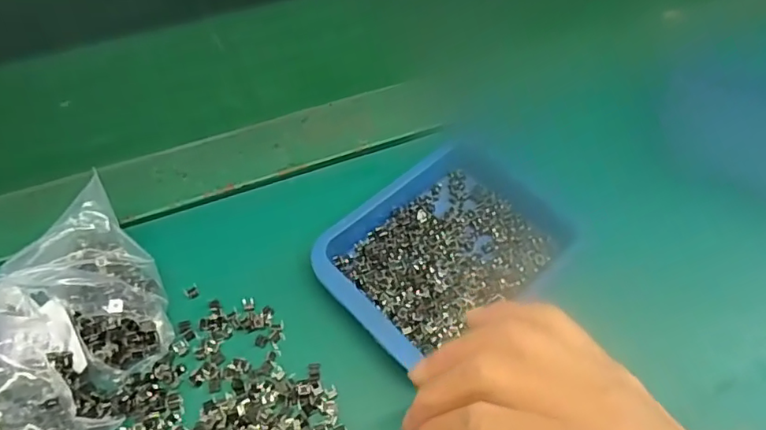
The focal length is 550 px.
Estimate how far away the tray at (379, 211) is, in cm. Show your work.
Opposite edges: (349, 312), (512, 180)
Real size ≈ 13.7 cm
Size in pixels = √((512 - 349)² + (312 - 180)²) = 210 px
Distance from the camera = focal length × real size / size in pixels = 550 × 13.7 / 210 = 35.9 cm
